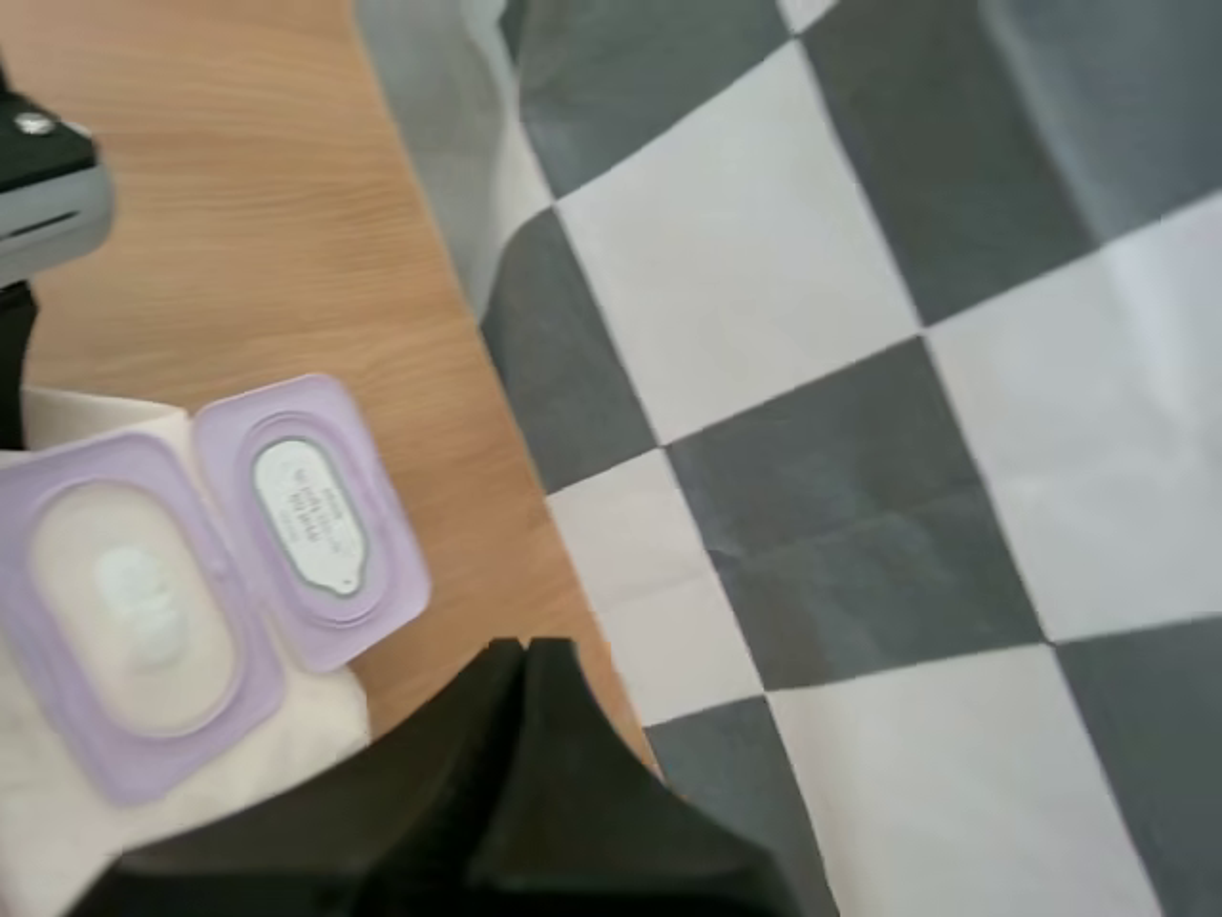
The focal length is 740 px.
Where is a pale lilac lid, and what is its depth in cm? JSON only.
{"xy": [287, 449], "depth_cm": 29.2}
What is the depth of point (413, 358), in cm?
43.1
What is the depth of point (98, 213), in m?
0.181
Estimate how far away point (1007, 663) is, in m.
0.345
